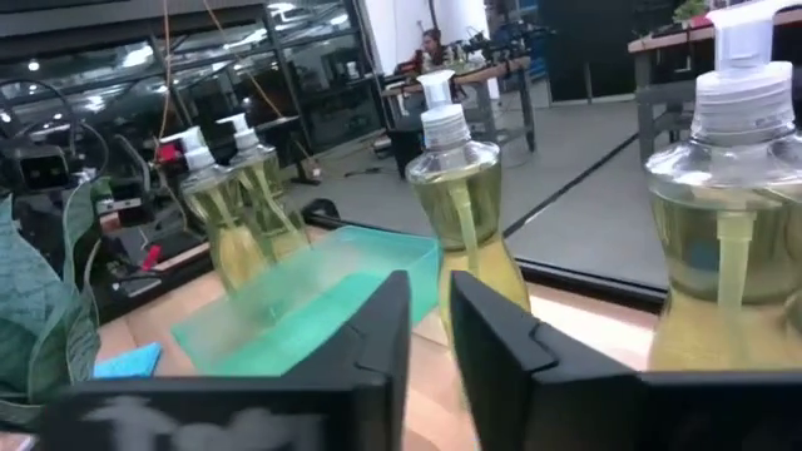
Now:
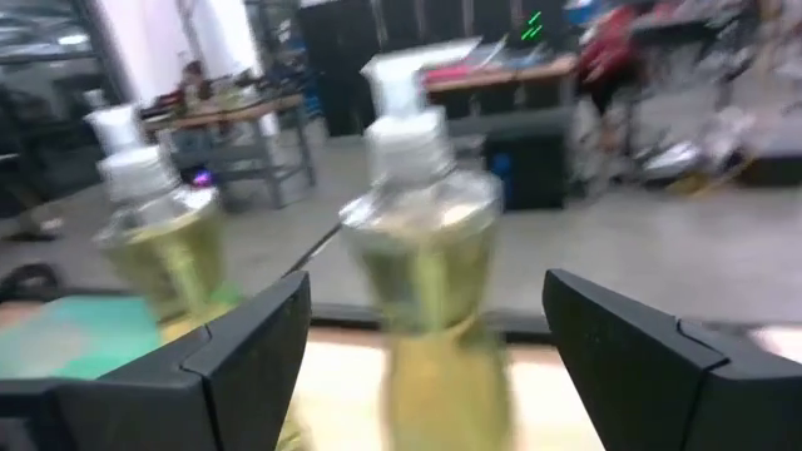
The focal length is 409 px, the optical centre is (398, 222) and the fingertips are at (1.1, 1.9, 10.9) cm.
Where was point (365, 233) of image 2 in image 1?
[675, 186]
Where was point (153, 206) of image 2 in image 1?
[452, 154]
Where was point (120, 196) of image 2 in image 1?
[431, 144]
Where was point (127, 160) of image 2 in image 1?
[440, 115]
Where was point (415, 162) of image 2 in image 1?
[757, 113]
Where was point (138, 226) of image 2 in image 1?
[440, 169]
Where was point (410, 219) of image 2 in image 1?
[734, 175]
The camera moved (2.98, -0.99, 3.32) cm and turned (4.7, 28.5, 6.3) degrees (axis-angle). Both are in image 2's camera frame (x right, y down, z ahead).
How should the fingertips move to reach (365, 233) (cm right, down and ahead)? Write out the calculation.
Same point in image 1: (675, 186)
Lens distortion: small
Corrected for the turn = (675, 186) rotated by (-4.7, -28.5, -6.3) degrees = (435, 209)
Parallax in x = 435 − 365 = 70 px
Pixels from centre = 435 − 398 = 37 px
Depth = (focal length × move right − pixels from centre × move ahead) / parallax = (409 × 2.98 − 37 × 3.32) / 70 = (1218.82 − 122.84) / 70 = 1095.98 / 70 = 15.7 cm
Right of the camera = (x − centre x) × depth / focal length = (365 − 398) × 15.7 / 409 = -1.3 cm
Down from the camera = (y − centre y) × depth / focal length = (233 − 222) × 15.7 / 409 = 0.4 cm
Offset = (right, down, depth) − fingertips = (-1.3, 0.4, 15.7) − (1.1, 1.9, 10.9) = (-2.4, -1.5, 4.8) cm
Between the fingers? no
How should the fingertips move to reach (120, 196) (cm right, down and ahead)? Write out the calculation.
Same point in image 1: (431, 144)
Lens distortion: small
Corrected for the turn = (431, 144) rotated by (-4.7, -28.5, -6.3) degrees = (210, 182)
Parallax in x = 210 − 120 = 90 px
Pixels from centre = 210 − 398 = -188 px
Depth = (focal length × move right − pixels from centre × move ahead) / parallax = (409 × 2.98 − (-188) × 3.32) / 90 = (1218.82 − (-624.16)) / 90 = 1842.98 / 90 = 20.5 cm
Right of the camera = (x − centre x) × depth / focal length = (120 − 398) × 20.5 / 409 = -13.9 cm
Down from the camera = (y − centre y) × depth / focal length = (196 − 222) × 20.5 / 409 = -1.3 cm
Offset = (right, down, depth) − fingertips = (-13.9, -1.3, 20.5) − (1.1, 1.9, 10.9) = (-15.0, -3.2, 9.6) cm
Between the fingers? no
